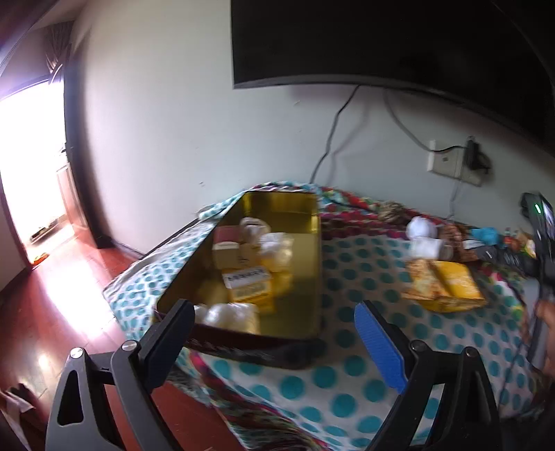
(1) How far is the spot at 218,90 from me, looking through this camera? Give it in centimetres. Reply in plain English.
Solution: The spot at 218,90 is at a depth of 54.4 centimetres.
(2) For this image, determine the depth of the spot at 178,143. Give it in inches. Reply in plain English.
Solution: The camera sees the spot at 178,143 at a depth of 27.8 inches.
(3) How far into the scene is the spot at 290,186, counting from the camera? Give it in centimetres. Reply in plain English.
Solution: The camera is separated from the spot at 290,186 by 54.9 centimetres.
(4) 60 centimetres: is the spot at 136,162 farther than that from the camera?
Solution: Yes
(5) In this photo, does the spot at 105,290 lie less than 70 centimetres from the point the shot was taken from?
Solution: Yes
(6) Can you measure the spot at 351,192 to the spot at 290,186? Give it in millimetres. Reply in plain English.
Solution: The vector from the spot at 351,192 to the spot at 290,186 has a length of 172 millimetres.
